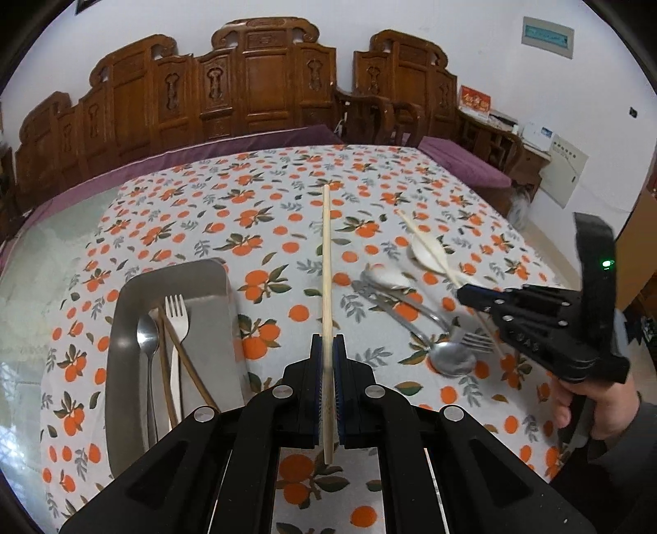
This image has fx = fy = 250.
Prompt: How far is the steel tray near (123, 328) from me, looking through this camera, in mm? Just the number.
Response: 182

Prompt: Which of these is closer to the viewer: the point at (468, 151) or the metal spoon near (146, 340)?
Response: metal spoon near (146, 340)

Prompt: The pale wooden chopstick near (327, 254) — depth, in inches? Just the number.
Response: 7

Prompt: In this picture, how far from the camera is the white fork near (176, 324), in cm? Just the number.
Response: 22

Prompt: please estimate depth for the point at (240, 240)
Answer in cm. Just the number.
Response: 33

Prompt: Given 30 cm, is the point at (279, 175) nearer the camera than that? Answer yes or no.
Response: no

